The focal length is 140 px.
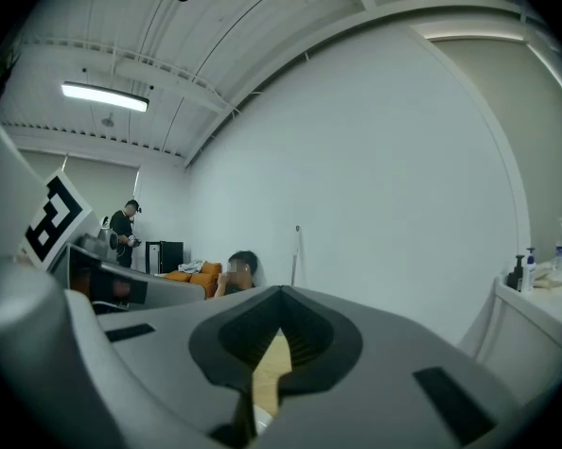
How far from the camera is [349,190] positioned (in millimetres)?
648

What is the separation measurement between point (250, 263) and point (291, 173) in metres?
0.699

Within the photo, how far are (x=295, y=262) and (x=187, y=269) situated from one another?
55.18 inches

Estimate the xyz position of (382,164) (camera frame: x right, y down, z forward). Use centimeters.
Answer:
(46.7, -27.7, 54.2)

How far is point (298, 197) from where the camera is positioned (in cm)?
84.6

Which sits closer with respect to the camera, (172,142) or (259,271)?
(259,271)

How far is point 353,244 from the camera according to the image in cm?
62.8

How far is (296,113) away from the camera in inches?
34.53

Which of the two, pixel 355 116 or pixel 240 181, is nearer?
pixel 355 116

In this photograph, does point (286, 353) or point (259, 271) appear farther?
point (259, 271)

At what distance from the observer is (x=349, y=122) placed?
0.637m

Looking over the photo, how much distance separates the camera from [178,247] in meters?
1.967

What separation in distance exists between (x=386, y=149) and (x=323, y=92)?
2.064 feet

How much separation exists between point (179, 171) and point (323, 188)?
3.001 meters

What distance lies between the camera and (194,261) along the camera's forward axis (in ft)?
5.447

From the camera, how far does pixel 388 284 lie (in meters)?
0.509

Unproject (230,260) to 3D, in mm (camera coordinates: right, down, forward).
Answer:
(-380, 271, 1035)

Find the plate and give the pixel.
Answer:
[261, 420]
